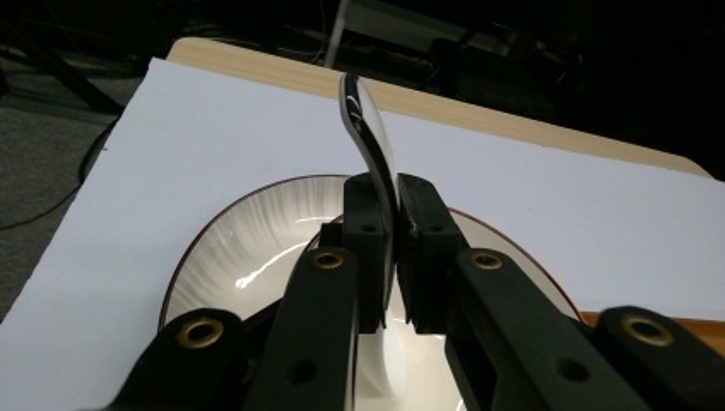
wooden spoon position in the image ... not in this picture
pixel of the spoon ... (368, 129)
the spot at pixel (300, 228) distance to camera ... 207 mm
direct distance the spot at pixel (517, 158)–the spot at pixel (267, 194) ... 263 mm
